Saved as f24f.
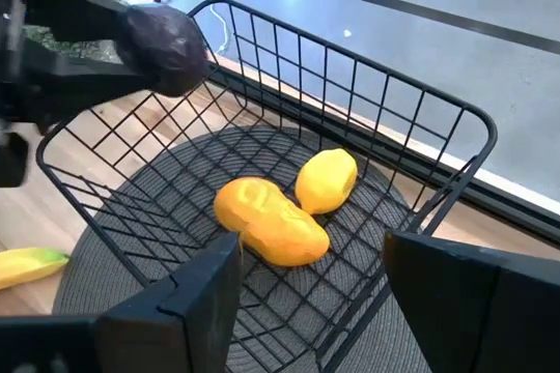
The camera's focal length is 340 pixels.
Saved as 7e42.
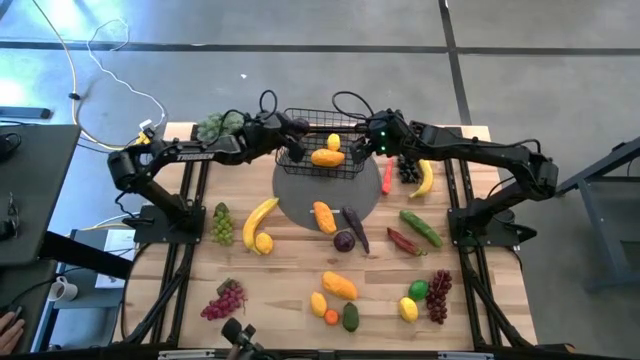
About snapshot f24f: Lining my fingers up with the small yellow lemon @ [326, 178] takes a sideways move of 3 cm right.
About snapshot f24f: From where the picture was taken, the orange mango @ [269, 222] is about 29 cm away.
